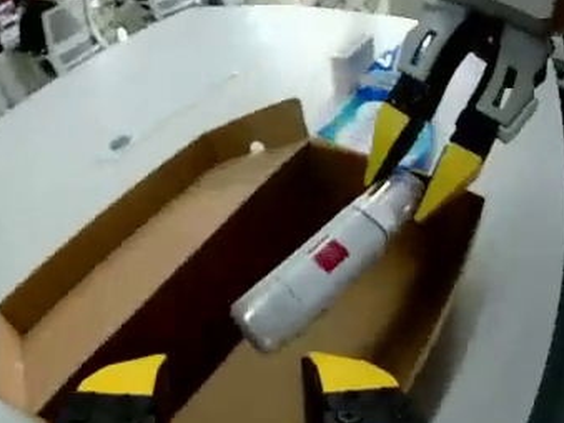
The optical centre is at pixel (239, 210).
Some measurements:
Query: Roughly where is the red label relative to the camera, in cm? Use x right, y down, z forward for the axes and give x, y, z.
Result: [4.5, 2.4, 16.3]
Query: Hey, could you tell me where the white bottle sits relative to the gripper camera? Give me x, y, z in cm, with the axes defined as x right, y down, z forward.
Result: [2.8, 3.9, 15.6]
